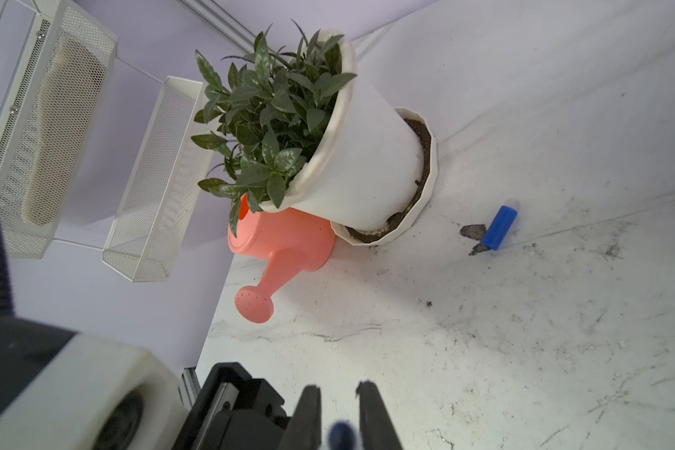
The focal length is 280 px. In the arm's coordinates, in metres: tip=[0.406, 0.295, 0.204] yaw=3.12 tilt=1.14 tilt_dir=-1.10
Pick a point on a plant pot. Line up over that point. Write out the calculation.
Plant pot: at (355, 185)
Spot straight below the gripper: (513, 396)
Gap right in the image ≈ -0.062 m
Gap up in the image ≈ 0.158 m
Image right, in the arm's axes = (cos(yaw), sin(yaw)) = (cos(3.12), sin(3.12)) = (-1.000, 0.022)
Image up, in the arm's axes = (-sin(yaw), cos(yaw)) = (-0.022, -1.000)
Move = gap right * image right + gap up * image up = -0.062 * (-1.000, 0.022) + 0.158 * (-0.022, -1.000) = (0.059, -0.159) m
Goal = tip + move = (0.406, 0.295) + (0.059, -0.159) = (0.465, 0.136) m
Length of the move = sqrt(0.059^2 + (-0.159)^2) = 0.170 m
Lined up already (within 0.02 m)? 0.170 >= 0.02, so no
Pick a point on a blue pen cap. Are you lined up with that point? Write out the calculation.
Blue pen cap: at (505, 218)
Spot straight below the gripper: (513, 396)
Gap right in the image ≈ 0.028 m (as if seen from straight overhead; perspective puts the point's pixel left of the landing spot)
Gap up in the image ≈ 0.122 m
Image right, in the arm's axes = (cos(yaw), sin(yaw)) = (cos(3.12), sin(3.12)) = (-1.000, 0.022)
Image up, in the arm's axes = (-sin(yaw), cos(yaw)) = (-0.022, -1.000)
Move = gap right * image right + gap up * image up = 0.028 * (-1.000, 0.022) + 0.122 * (-0.022, -1.000) = (-0.031, -0.121) m
Goal = tip + move = (0.406, 0.295) + (-0.031, -0.121) = (0.375, 0.174) m
Length of the move = sqrt((-0.031)^2 + (-0.121)^2) = 0.125 m
Lined up (within 0.02 m)? 0.125 >= 0.02, so no
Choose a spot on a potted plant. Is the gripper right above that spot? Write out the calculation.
Potted plant: at (321, 150)
Spot straight below the gripper: (513, 396)
Gap right in the image ≈ -0.047 m
Gap up in the image ≈ 0.152 m
Image right, in the arm's axes = (cos(yaw), sin(yaw)) = (cos(3.12), sin(3.12)) = (-1.000, 0.022)
Image up, in the arm's axes = (-sin(yaw), cos(yaw)) = (-0.022, -1.000)
Move = gap right * image right + gap up * image up = -0.047 * (-1.000, 0.022) + 0.152 * (-0.022, -1.000) = (0.044, -0.153) m
Goal = tip + move = (0.406, 0.295) + (0.044, -0.153) = (0.450, 0.142) m
Length of the move = sqrt(0.044^2 + (-0.153)^2) = 0.159 m
Lined up (within 0.02 m)? 0.159 >= 0.02, so no
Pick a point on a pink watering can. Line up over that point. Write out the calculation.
Pink watering can: at (290, 239)
Spot straight below the gripper: (513, 396)
Gap right in the image ≈ -0.190 m
Gap up in the image ≈ 0.159 m
Image right, in the arm's axes = (cos(yaw), sin(yaw)) = (cos(3.12), sin(3.12)) = (-1.000, 0.022)
Image up, in the arm's axes = (-sin(yaw), cos(yaw)) = (-0.022, -1.000)
Move = gap right * image right + gap up * image up = -0.190 * (-1.000, 0.022) + 0.159 * (-0.022, -1.000) = (0.187, -0.163) m
Goal = tip + move = (0.406, 0.295) + (0.187, -0.163) = (0.593, 0.132) m
Length of the move = sqrt(0.187^2 + (-0.163)^2) = 0.248 m
Lined up already (within 0.02 m)? 0.248 >= 0.02, so no
